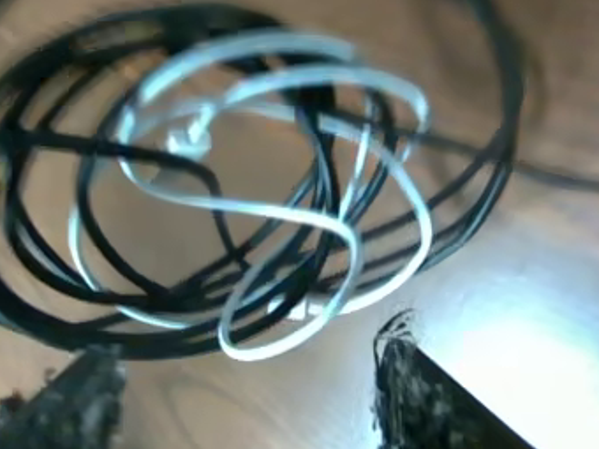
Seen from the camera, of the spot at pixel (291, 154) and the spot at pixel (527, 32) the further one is the spot at pixel (291, 154).
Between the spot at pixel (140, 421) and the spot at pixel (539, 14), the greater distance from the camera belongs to the spot at pixel (140, 421).
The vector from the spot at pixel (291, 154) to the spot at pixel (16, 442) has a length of 12 inches.
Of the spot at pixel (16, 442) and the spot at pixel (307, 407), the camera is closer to the spot at pixel (16, 442).
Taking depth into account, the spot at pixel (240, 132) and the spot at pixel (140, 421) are 11 inches apart.
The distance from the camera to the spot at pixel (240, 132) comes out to 15 inches.
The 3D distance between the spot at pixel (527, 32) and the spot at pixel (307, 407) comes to 10 inches.
